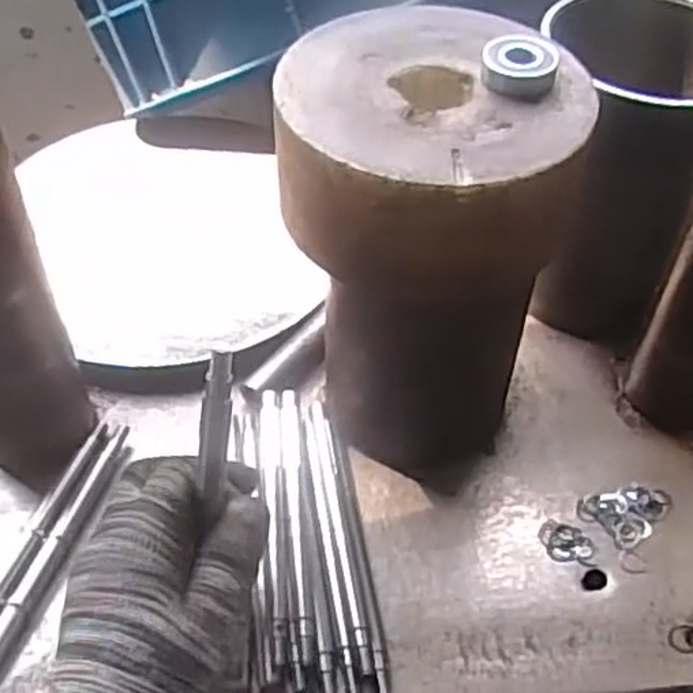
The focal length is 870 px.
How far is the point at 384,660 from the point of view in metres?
0.44

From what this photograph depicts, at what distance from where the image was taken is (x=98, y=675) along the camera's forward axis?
322 millimetres

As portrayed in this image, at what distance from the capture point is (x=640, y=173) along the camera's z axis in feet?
1.68

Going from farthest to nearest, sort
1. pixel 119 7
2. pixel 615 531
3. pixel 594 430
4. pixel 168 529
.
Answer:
pixel 119 7 → pixel 594 430 → pixel 615 531 → pixel 168 529

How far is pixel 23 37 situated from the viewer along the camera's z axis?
0.94 meters

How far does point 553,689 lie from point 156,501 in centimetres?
22.6

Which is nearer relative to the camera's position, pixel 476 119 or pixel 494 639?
pixel 476 119

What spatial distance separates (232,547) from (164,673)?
5.5 cm

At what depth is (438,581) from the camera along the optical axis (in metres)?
0.47

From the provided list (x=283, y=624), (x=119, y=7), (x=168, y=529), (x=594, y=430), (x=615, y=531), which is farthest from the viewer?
(x=119, y=7)

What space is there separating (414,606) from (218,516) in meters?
0.15

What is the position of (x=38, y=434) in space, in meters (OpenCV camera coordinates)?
(-0.171, 0.049, 0.495)

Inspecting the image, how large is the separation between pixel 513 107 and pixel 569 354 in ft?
0.76

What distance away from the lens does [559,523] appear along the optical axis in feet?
1.62

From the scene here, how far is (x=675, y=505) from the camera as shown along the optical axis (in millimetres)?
500

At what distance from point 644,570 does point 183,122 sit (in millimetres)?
472

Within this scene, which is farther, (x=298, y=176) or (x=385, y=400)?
(x=385, y=400)

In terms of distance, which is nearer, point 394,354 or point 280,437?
point 394,354

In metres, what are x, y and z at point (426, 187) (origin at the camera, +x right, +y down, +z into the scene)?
(0.033, -0.064, 0.352)

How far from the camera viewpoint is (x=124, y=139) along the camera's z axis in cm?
69.7

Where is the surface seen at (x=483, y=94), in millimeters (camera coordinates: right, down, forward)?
(63, -115, 397)

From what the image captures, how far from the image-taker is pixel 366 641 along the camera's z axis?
43.2 cm

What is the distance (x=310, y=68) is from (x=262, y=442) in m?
0.21
